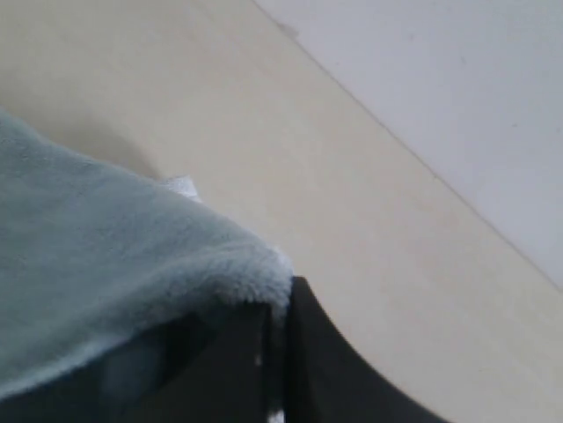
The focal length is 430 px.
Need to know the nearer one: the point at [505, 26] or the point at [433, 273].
The point at [505, 26].
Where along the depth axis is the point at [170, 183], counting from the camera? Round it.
I'd estimate 32 cm.
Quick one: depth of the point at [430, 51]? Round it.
Close to 39 cm.
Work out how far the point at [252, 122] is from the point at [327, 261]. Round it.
Around 14 cm, point to point.
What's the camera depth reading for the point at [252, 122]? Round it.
Its depth is about 39 cm.
